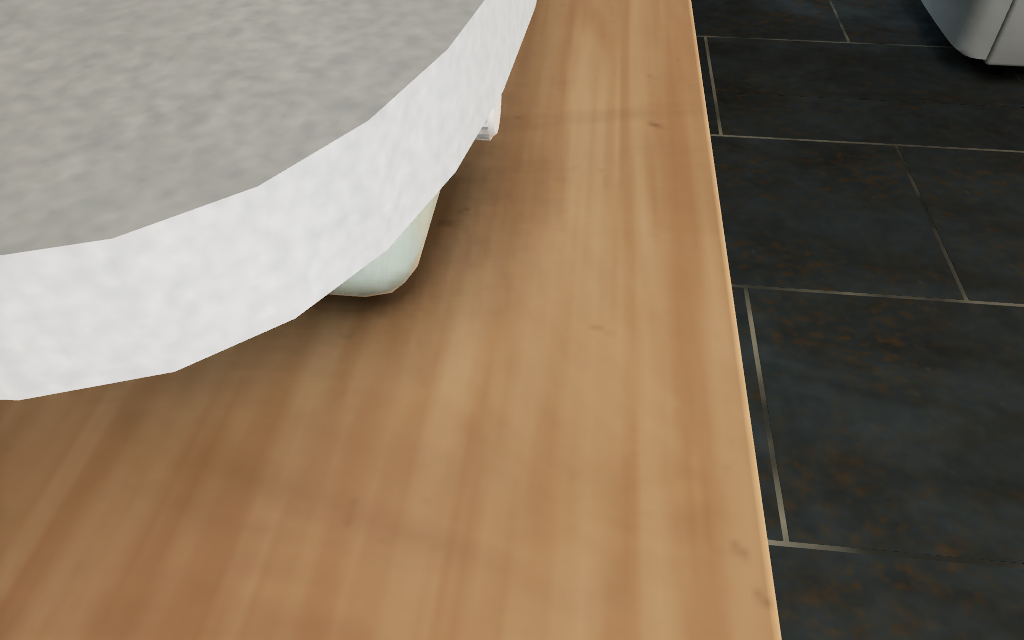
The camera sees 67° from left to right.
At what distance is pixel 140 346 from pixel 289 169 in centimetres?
3.9

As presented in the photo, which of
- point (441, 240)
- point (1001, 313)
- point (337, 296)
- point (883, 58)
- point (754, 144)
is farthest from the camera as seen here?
point (883, 58)

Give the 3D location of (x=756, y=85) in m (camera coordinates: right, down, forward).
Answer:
(0.713, -0.684, 2.249)

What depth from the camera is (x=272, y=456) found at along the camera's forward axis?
8.90 inches

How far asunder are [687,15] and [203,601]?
15.46 inches

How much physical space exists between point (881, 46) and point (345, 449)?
2666 millimetres

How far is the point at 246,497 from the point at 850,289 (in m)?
1.615

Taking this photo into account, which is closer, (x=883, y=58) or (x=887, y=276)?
(x=887, y=276)

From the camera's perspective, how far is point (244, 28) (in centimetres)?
16.7

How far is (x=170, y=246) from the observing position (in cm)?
12.2

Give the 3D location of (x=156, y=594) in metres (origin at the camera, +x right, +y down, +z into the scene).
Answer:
(-0.090, 0.070, 0.196)

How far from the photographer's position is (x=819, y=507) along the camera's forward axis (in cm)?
125.0

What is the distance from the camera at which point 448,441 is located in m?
0.230

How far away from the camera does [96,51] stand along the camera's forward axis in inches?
6.27

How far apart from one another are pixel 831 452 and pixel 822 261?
0.522 meters

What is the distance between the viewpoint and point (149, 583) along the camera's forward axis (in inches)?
7.80

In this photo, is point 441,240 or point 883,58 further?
point 883,58

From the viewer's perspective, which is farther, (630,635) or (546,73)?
(546,73)

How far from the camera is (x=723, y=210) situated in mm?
1819

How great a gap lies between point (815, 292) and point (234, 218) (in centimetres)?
164.0

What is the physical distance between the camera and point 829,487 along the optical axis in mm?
1277

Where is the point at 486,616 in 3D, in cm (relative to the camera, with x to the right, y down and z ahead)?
(-0.6, 7.4, 19.2)

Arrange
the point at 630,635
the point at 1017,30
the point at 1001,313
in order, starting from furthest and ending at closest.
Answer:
the point at 1017,30, the point at 1001,313, the point at 630,635
